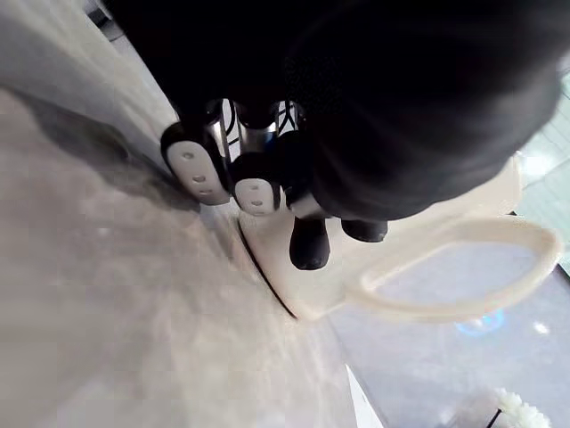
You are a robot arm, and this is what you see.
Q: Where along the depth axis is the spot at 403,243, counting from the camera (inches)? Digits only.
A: 5.6
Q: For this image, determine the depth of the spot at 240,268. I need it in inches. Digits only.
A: 4.9
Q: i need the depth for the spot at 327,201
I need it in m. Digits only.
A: 0.079
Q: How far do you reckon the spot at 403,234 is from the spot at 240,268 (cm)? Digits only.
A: 8.5
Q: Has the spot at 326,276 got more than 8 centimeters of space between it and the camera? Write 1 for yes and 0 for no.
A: 1
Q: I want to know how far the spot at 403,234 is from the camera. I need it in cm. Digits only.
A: 14.0
